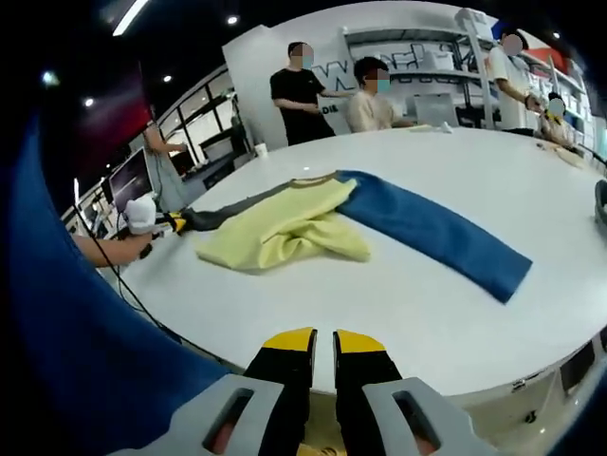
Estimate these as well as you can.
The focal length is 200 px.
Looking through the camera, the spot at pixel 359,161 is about fifty-seven centimetres away.
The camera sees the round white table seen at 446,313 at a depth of fifteen centimetres.
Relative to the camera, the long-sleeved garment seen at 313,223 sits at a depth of twenty-eight centimetres.
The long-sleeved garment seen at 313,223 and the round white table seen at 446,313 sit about twenty-one centimetres from each other.
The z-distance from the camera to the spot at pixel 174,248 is forty-five centimetres.
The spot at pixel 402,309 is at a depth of seventeen centimetres.
